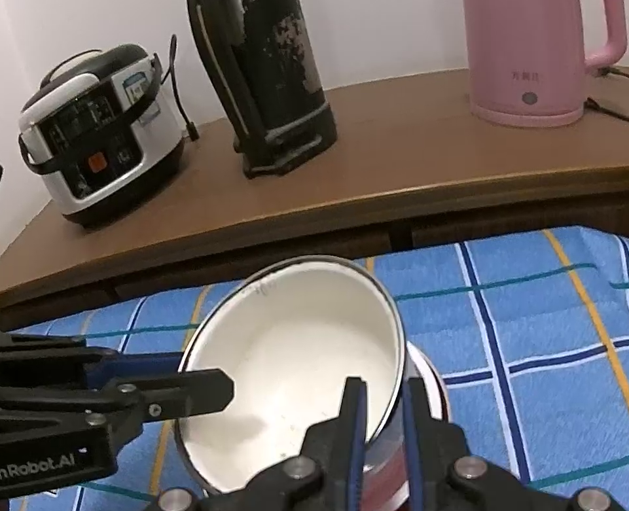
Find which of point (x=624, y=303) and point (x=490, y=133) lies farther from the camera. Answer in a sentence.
That would be point (x=490, y=133).
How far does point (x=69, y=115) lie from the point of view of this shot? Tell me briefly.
Maybe 0.393 meters.
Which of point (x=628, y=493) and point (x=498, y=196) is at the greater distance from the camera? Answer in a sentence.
That would be point (x=498, y=196).
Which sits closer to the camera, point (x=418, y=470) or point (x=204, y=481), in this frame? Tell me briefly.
Point (x=418, y=470), I think.
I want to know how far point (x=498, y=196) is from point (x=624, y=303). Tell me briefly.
Roughly 0.144 meters in a straight line.
